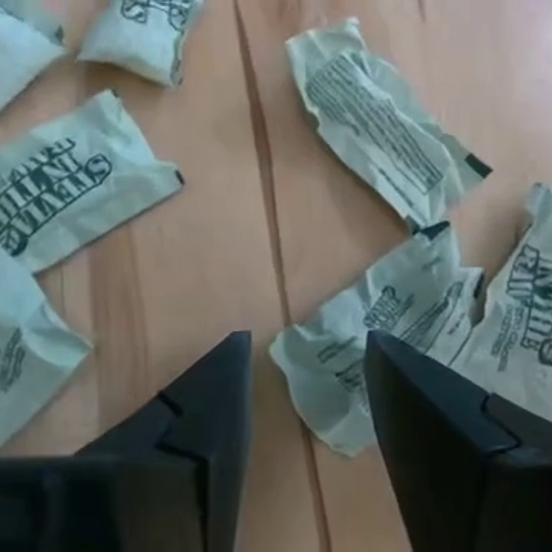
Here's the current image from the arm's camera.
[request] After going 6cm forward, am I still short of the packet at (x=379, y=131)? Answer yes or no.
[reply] No
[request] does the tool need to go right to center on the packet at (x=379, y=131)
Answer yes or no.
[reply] Yes
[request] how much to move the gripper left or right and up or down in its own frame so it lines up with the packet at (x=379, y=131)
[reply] 1.6cm right / 4.5cm up
